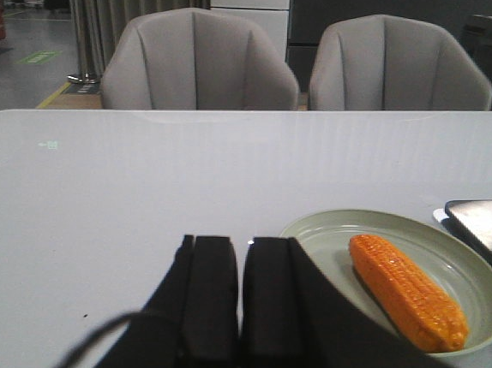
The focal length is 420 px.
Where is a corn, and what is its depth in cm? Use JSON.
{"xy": [424, 313], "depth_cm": 31.0}
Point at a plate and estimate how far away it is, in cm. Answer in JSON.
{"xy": [451, 264], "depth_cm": 40.9}
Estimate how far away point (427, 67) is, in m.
1.161
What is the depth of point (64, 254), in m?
0.433
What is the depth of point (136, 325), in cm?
7.6
